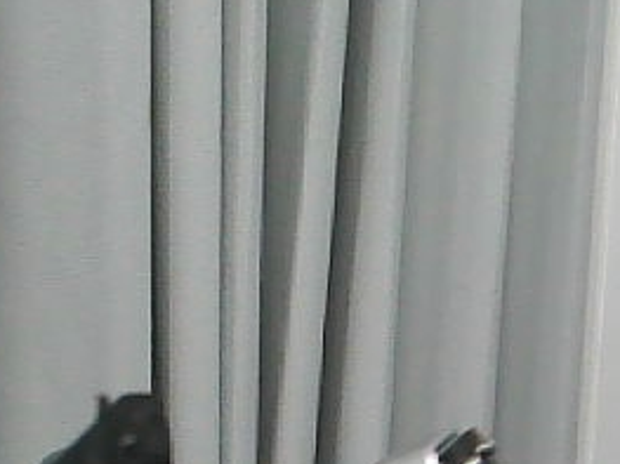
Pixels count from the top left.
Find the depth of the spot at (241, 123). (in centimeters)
Somewhere near 72.0 cm.
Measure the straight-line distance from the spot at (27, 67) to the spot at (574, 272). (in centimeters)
My estimate is 52.8 cm.
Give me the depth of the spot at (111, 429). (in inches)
Roughly 4.1 in from the viewpoint.
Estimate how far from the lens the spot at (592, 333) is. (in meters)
The spot at (592, 333) sits about 1.003 m away.
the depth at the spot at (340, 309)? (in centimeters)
About 82.3 cm from the camera.
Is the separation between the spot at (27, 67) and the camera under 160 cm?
Yes.
